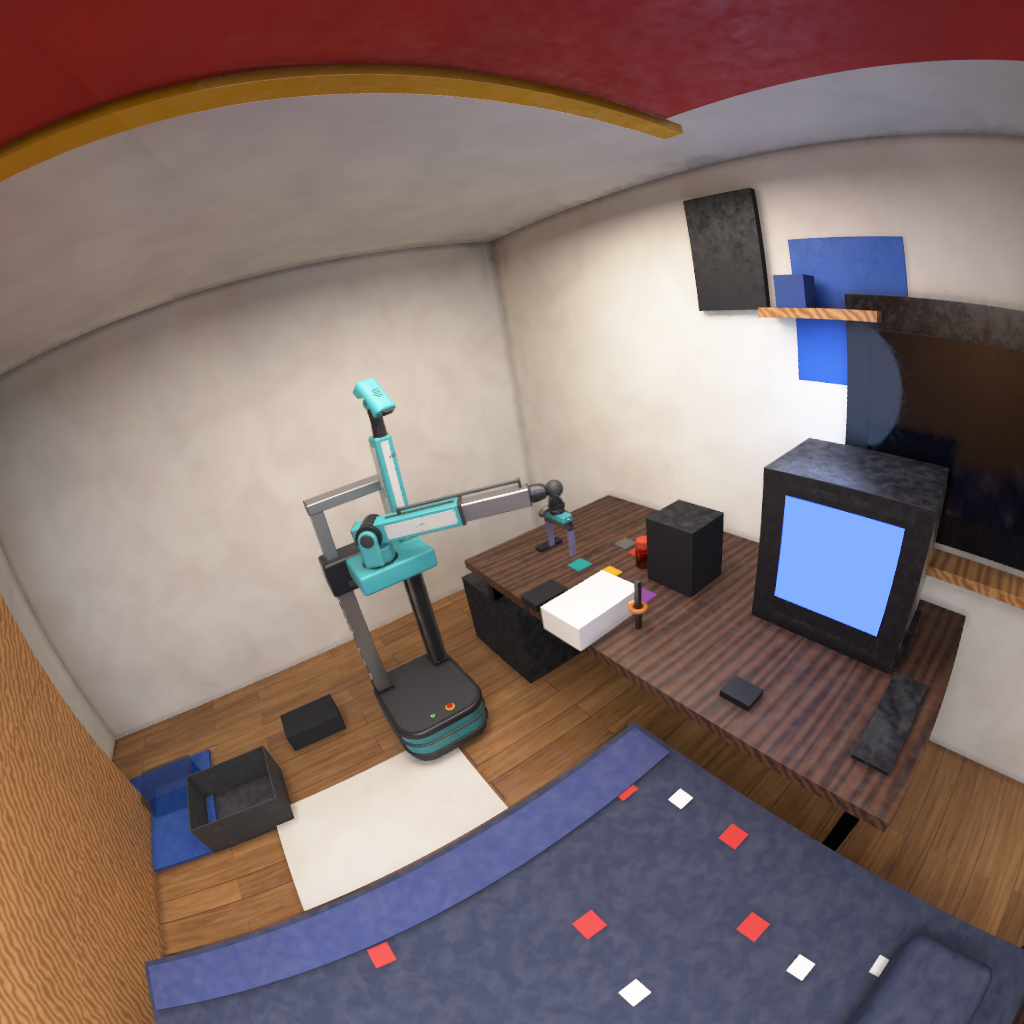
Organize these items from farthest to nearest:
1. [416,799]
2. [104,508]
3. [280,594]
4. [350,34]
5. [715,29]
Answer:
[280,594]
[104,508]
[416,799]
[715,29]
[350,34]

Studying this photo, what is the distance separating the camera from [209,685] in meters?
2.621

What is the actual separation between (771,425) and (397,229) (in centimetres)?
217.0

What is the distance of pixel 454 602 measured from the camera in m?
3.476

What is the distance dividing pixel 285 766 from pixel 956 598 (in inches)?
133.54

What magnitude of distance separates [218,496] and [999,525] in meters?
3.843

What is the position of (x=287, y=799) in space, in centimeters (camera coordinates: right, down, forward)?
(-114.6, 146.7, 184.3)

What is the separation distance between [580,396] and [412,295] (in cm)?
132.1

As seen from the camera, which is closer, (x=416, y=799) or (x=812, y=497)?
(x=812, y=497)

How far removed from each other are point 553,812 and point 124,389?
3.005 meters

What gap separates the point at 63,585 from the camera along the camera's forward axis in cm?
190.8

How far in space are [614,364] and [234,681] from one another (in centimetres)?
330.2

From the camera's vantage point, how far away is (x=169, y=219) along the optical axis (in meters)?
1.014

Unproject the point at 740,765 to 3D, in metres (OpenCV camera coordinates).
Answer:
(1.056, 1.172, 1.730)

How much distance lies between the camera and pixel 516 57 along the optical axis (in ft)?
1.846

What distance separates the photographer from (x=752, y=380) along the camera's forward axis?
184.4cm

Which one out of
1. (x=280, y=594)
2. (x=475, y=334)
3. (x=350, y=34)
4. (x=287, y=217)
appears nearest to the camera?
(x=350, y=34)

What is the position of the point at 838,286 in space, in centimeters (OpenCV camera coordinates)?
(126.4, -87.3, 132.4)

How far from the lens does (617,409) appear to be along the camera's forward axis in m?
2.656

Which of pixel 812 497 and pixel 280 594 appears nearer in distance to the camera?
pixel 812 497

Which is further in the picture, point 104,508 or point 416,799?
point 104,508

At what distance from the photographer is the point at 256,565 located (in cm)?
268.3

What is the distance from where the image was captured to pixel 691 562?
5.798ft
